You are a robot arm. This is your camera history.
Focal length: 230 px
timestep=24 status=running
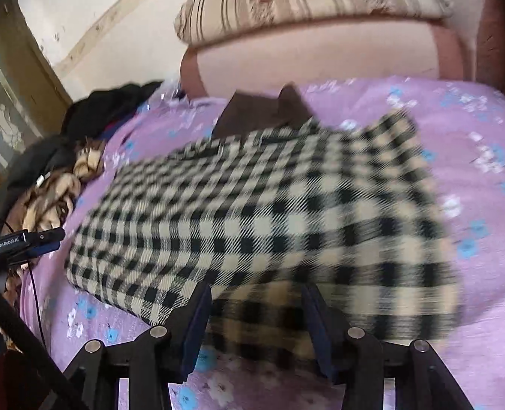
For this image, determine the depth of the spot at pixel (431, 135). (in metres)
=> I'd estimate 0.23m.
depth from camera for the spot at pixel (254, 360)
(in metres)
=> About 0.14m.
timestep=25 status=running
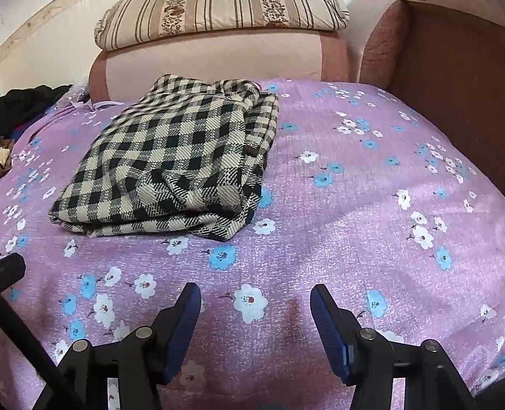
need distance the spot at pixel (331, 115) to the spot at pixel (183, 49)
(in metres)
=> Roughly 0.44m in a straight line.
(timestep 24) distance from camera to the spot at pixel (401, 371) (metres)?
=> I'd say 0.05m.
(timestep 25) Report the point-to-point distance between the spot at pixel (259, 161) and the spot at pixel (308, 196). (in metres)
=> It comes to 0.06m.
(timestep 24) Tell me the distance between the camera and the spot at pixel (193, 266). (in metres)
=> Approximately 0.20m.
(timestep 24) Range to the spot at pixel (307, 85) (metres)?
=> About 0.46m from the camera.
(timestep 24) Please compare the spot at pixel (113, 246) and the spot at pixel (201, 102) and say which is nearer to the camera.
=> The spot at pixel (113, 246) is closer.
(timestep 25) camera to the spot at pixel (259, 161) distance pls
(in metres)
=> About 0.21m from the camera.
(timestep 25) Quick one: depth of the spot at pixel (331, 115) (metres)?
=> 0.36m from the camera.
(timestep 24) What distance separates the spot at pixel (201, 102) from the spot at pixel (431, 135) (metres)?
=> About 0.57m apart.
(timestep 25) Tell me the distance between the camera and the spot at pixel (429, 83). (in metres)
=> Its depth is about 0.42m.
